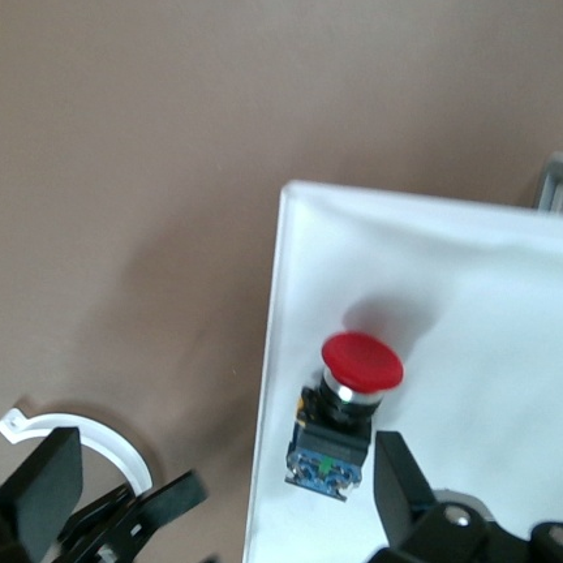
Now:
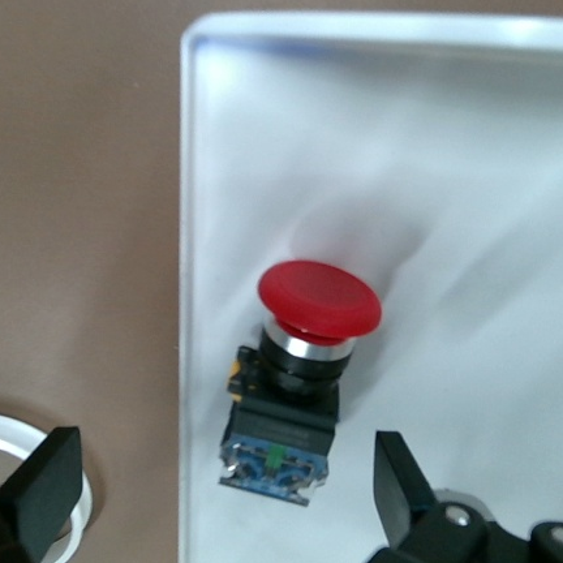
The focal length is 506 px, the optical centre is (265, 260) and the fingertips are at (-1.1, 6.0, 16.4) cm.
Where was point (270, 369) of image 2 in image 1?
[325, 405]
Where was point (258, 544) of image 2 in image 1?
[308, 528]
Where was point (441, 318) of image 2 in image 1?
[445, 376]
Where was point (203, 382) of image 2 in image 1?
[276, 409]
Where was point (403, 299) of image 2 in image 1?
[419, 361]
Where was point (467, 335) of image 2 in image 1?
[464, 389]
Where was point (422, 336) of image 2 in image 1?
[432, 387]
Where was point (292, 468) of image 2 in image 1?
[337, 474]
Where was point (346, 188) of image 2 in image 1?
[384, 288]
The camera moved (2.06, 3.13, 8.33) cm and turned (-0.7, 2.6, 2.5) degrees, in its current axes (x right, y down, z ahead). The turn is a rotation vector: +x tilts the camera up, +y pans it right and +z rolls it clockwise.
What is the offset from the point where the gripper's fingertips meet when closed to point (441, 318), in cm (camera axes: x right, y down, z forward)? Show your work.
In image 1: (445, 376)
Lens distortion: small
Corrected for the turn = (445, 376) rotated by (0.7, -2.6, -2.5) degrees = (424, 361)
Disparity in y = 361 − 318 = 43 px
Pixels from centre = 361 − 260 = 101 px
Depth = (focal length × move down − pixels from centre × move ahead) / disparity = (506 × 3.13 − 101 × 8.33) / 43 = (1583.78 − 841.33) / 43 = 742.45 / 43 = 17.3 cm
Right of the camera = (x − centre x) × depth / focal length = (441 − 265) × 17.3 / 506 = 6.0 cm
Down from the camera = (y − centre y) × depth / focal length = (318 − 260) × 17.3 / 506 = 2.0 cm
Offset = (right, down, depth) − fingertips = (6.0, 2.0, 17.3) − (-1.1, 6.0, 16.4) = (7.1, -4.0, 0.9) cm
Is that point where the fingertips would close? no
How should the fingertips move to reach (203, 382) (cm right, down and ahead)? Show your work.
In image 1: (276, 409)
Lens distortion: small
Corrected for the turn = (276, 409) rotated by (0.7, -2.6, -2.5) degrees = (259, 402)
Disparity in x = 259 − 203 = 56 px
Pixels from centre = 259 − 265 = -6 px
Depth = (focal length × move right − pixels from centre × move ahead) / disparity = (506 × 2.06 − (-6) × 8.33) / 56 = (1042.36 − (-49.98)) / 56 = 1092.34 / 56 = 19.5 cm
Right of the camera = (x − centre x) × depth / focal length = (203 − 265) × 19.5 / 506 = -2.4 cm
Down from the camera = (y − centre y) × depth / focal length = (382 − 260) × 19.5 / 506 = 4.7 cm
Offset = (right, down, depth) − fingertips = (-2.4, 4.7, 19.5) − (-1.1, 6.0, 16.4) = (-1.3, -1.3, 3.1) cm
Is that point where the fingertips would close? no
